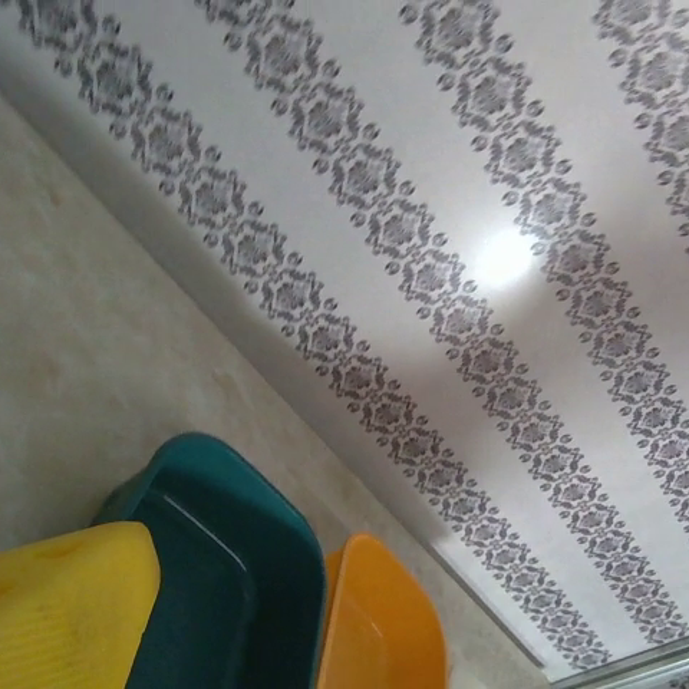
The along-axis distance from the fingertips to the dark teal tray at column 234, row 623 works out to 20.3 centimetres.
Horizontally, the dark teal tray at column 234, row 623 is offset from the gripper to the left.
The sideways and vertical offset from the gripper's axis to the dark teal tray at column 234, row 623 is 14.3 centimetres left and 28.0 centimetres down.
